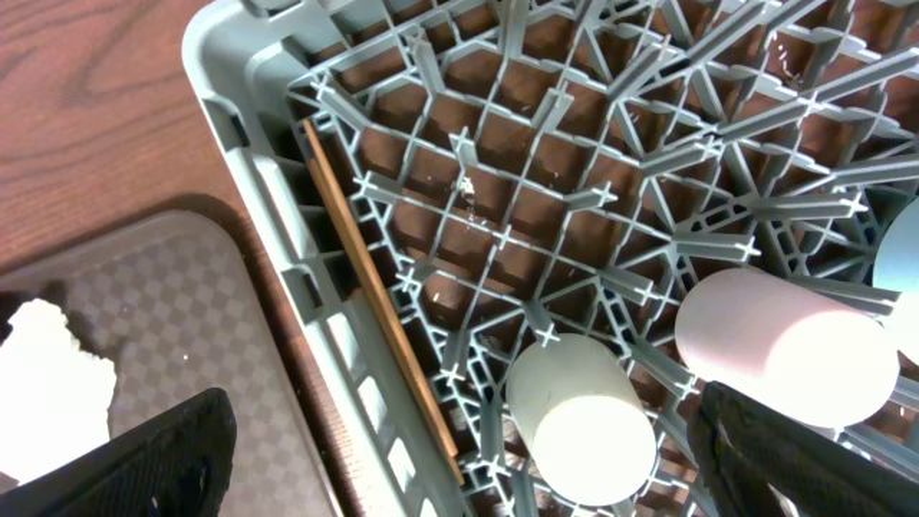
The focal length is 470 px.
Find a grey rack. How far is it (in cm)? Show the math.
Position in the image: (790, 216)
Endpoints: (270, 258), (872, 258)
Size in pixels = 872 - 270 = 602 px
Real size: about 35.3 cm
Depth = focal length * real size / size in pixels = 470 * 35.3 / 602 = 27.6 cm
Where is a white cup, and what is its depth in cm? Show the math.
Position in the image: (572, 399)
Endpoints: (527, 447), (635, 393)
Size in pixels = sqrt((635 - 527)^2 + (447 - 393)^2) = 121 px
Real size: about 6.0 cm
Depth = focal length * real size / size in pixels = 470 * 6.0 / 121 = 23.3 cm
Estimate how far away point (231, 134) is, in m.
0.241
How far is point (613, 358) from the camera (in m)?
0.282
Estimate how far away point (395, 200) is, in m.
0.313
